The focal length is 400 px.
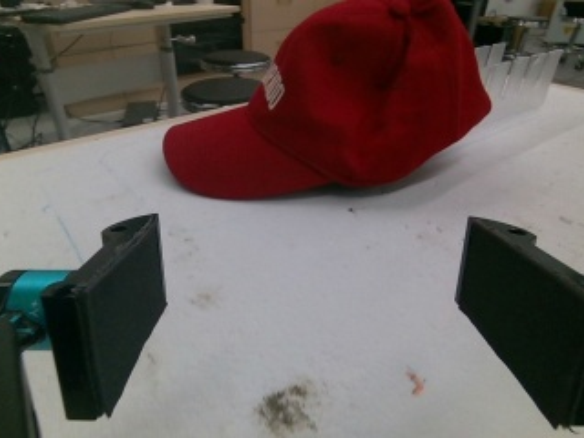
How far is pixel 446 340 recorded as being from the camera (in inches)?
7.48

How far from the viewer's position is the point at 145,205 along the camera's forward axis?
11.22 inches

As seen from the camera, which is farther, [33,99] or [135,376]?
[33,99]

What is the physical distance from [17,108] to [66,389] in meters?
2.759

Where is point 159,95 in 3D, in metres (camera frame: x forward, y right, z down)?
(2.438, -0.830, -0.772)

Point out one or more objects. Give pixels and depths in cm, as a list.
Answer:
- red cap (351, 101): 30.1 cm

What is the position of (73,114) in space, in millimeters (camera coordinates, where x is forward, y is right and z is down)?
(2297, -1306, -629)

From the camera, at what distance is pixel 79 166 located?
33.6cm

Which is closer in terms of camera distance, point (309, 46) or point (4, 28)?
point (309, 46)

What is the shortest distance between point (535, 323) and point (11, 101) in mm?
2789

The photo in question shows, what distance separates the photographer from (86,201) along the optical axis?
0.288 metres

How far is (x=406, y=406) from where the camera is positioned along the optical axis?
161mm

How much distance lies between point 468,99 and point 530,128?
180 millimetres

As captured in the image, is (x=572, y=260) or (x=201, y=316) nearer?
(x=201, y=316)

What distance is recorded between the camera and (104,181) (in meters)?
0.316

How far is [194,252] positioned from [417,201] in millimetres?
167

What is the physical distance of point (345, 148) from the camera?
0.938 ft

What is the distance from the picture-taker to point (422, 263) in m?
0.237
